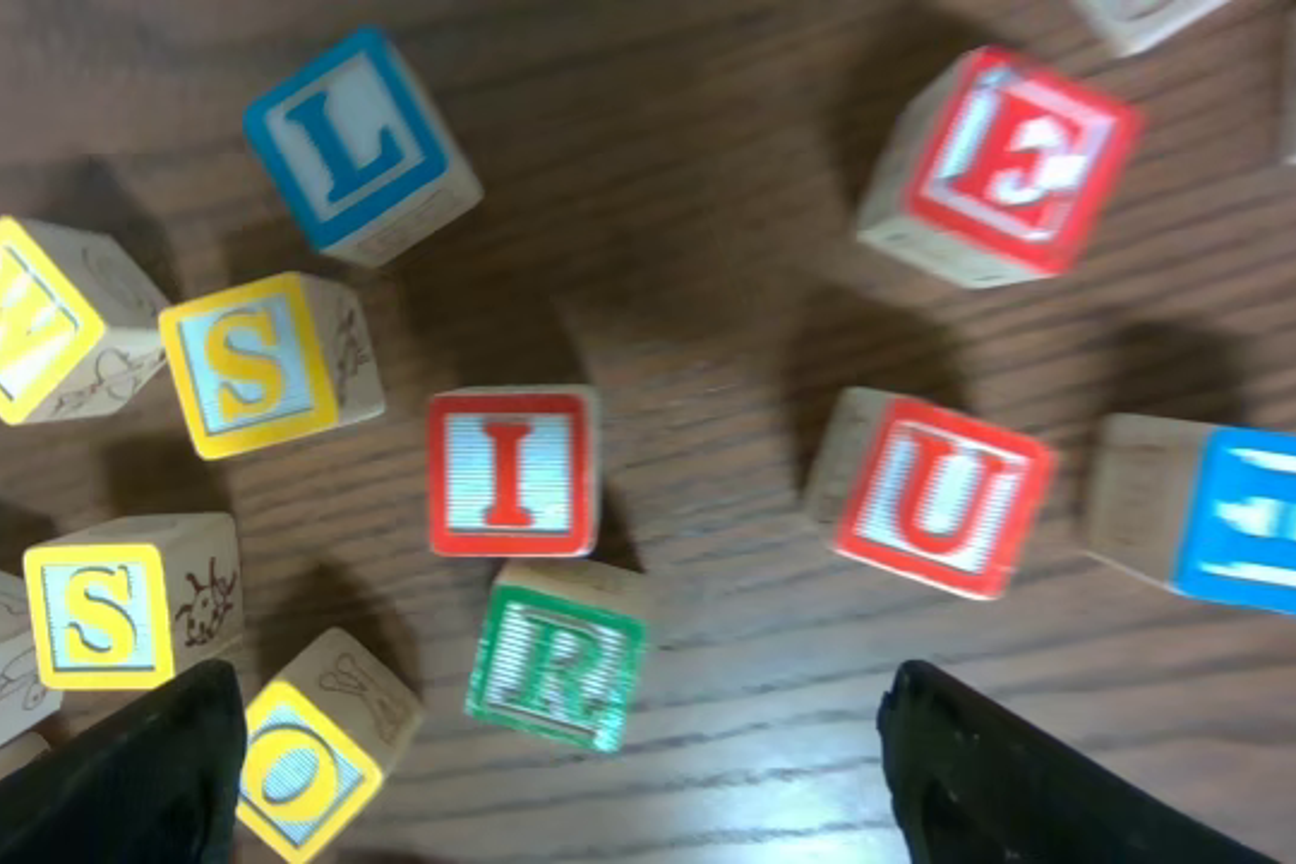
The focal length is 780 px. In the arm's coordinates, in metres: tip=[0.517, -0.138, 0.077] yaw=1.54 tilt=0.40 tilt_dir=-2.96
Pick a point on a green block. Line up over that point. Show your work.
Green block: at (558, 661)
Where the gripper would land: (574, 598)
Gap right in the image ≈ -0.003 m
Gap up in the image ≈ -0.012 m
Image right, in the arm's axes = (cos(yaw), sin(yaw)) = (cos(1.54), sin(1.54)) = (0.031, 1.000)
Image up, in the arm's axes = (-sin(yaw), cos(yaw)) = (-1.000, 0.031)
Move = gap right × image right + gap up × image up = -0.003 × (0.031, 1.000) + (-0.012) × (-1.000, 0.031) = (0.012, -0.003) m
Target = tip + move = (0.517, -0.138) + (0.012, -0.003) = (0.529, -0.141) m
Length of the move = √(0.012² + (-0.003)²) = 0.012 m
Lined up before moving (within 0.02 m)? 0.012 < 0.02, so yes
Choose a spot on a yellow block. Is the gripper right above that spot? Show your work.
Yellow block: at (243, 339)
Where the gripper would land: (574, 598)
Gap right in the image ≈ -0.062 m
Gap up in the image ≈ 0.047 m
Image right, in the arm's axes = (cos(yaw), sin(yaw)) = (cos(1.54), sin(1.54)) = (0.031, 1.000)
Image up, in the arm's axes = (-sin(yaw), cos(yaw)) = (-1.000, 0.031)
Move = gap right × image right + gap up × image up = -0.062 × (0.031, 1.000) + 0.047 × (-1.000, 0.031) = (-0.049, -0.061) m
Target = tip + move = (0.517, -0.138) + (-0.049, -0.061) = (0.468, -0.199) m
Length of the move = √((-0.049)² + (-0.061)²) = 0.078 m
Lined up (within 0.02 m)? 0.078 ≥ 0.02, so no
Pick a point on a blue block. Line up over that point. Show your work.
Blue block: at (1251, 531)
Where the gripper would land: (574, 598)
Gap right in the image ≈ 0.116 m
Gap up in the image ≈ 0.017 m
Image right, in the arm's axes = (cos(yaw), sin(yaw)) = (cos(1.54), sin(1.54)) = (0.031, 1.000)
Image up, in the arm's axes = (-sin(yaw), cos(yaw)) = (-1.000, 0.031)
Move = gap right × image right + gap up × image up = 0.116 × (0.031, 1.000) + 0.017 × (-1.000, 0.031) = (-0.013, 0.117) m
Target = tip + move = (0.517, -0.138) + (-0.013, 0.117) = (0.504, -0.021) m
Length of the move = √((-0.013)² + 0.117²) = 0.118 m
Lined up before moving (within 0.02 m)? 0.118 ≥ 0.02, so no
